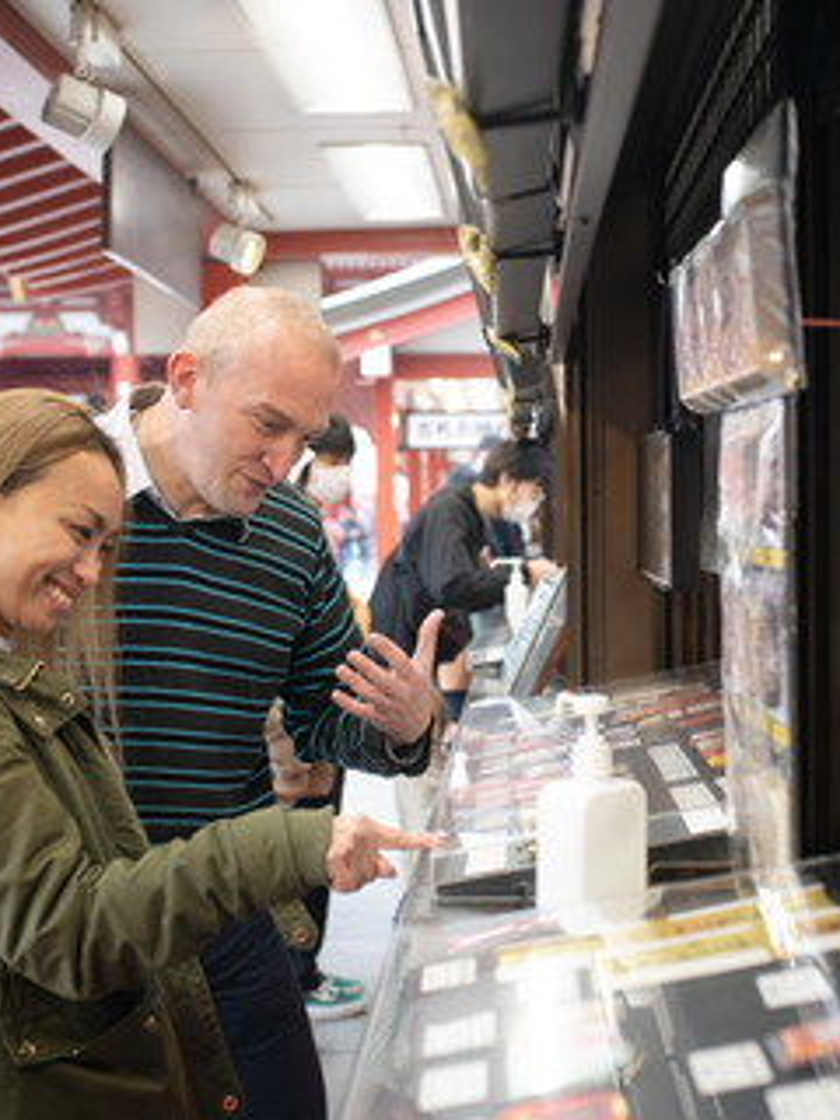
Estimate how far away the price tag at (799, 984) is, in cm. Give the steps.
Edges: (759, 994), (828, 981)
True span ≈ 5.6 cm
Span in the image = √((828 - 759)² + (994 - 981)²) = 70 px
Focal length ≈ 1320 px
Depth = focal length × true span / span in the image = 1320 × 5.6 / 70 = 105.6 cm
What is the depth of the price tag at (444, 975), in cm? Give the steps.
Edges: (418, 980), (477, 969)
True span ≈ 5.6 cm
Span in the image = √((477 - 418)² + (980 - 969)²) = 60 px
Depth = focal length × true span / span in the image = 1320 × 5.6 / 60 = 123.2 cm
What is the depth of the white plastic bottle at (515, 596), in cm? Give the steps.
Edges: (518, 558), (512, 634)
True span ≈ 29.1 cm
Span in the image = √((518 - 512)² + (634 - 558)²) = 76 px
Depth = focal length × true span / span in the image = 1320 × 29.1 / 76 = 505.4 cm
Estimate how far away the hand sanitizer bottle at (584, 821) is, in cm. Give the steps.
Edges: (593, 692), (593, 918)
True span ≈ 23.6 cm
Span in the image = 918 - 692 = 226 px
Depth = focal length × true span / span in the image = 1320 × 23.6 / 226 = 137.8 cm
